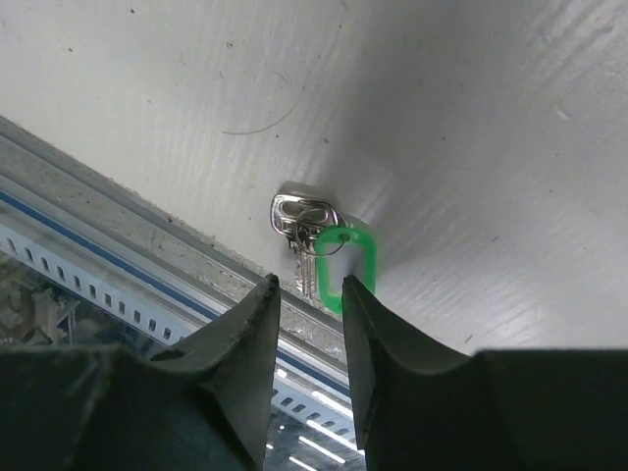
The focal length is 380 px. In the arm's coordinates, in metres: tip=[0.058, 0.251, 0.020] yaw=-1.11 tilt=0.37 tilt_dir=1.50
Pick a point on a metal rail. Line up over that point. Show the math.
Metal rail: at (118, 211)
Going straight down, the gripper lands at: (316, 273)
Offset right in the picture ≈ -0.099 m
Offset up in the picture ≈ 0.006 m
Picture right, in the arm's axes = (cos(yaw), sin(yaw)) = (cos(-1.11), sin(-1.11)) = (0.445, -0.896)
Picture up, in the arm's axes = (-sin(yaw), cos(yaw)) = (0.896, 0.445)
Move = offset right × picture right + offset up × picture up = -0.099 × (0.445, -0.896) + 0.006 × (0.896, 0.445) = (-0.039, 0.091) m
New position = tip + move = (0.058, 0.251) + (-0.039, 0.091) = (0.019, 0.342) m
Length of the move = √((-0.039)² + 0.091²) = 0.099 m
Lined up before moving (within 0.02 m)? 0.099 ≥ 0.02, so no
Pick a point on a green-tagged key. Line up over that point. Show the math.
Green-tagged key: at (353, 260)
Going straight down, the gripper lands at: (316, 273)
Offset right in the picture ≈ 0.015 m
Offset up in the picture ≈ 0.013 m
Picture right, in the arm's axes = (cos(yaw), sin(yaw)) = (cos(-1.11), sin(-1.11)) = (0.445, -0.896)
Picture up, in the arm's axes = (-sin(yaw), cos(yaw)) = (0.896, 0.445)
Move = offset right × picture right + offset up × picture up = 0.015 × (0.445, -0.896) + 0.013 × (0.896, 0.445) = (0.018, -0.008) m
New position = tip + move = (0.058, 0.251) + (0.018, -0.008) = (0.076, 0.243) m
Length of the move = √(0.018² + (-0.008)²) = 0.01970 m
Lined up before moving (within 0.02 m)? 0.01970 < 0.02, so yes
